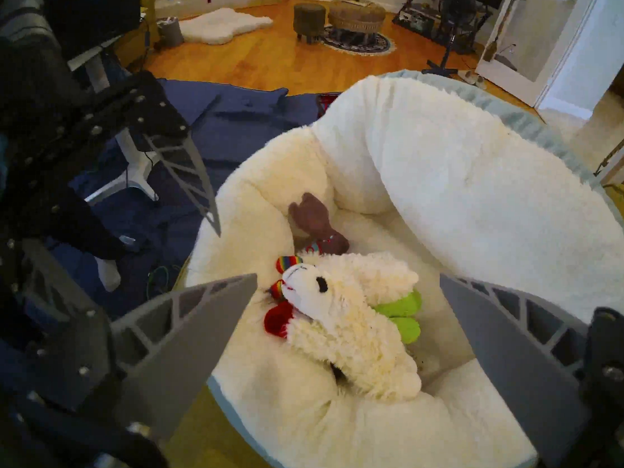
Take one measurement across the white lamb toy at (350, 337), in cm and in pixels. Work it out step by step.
Real size ≈ 12.6 cm
Endpoints: (349, 254), (352, 384)
Size in pixels = sqrt((352 - 349)^2 + (384 - 254)^2) = 130 px
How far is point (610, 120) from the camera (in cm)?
293.2
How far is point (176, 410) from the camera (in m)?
0.06
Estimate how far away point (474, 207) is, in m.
0.27
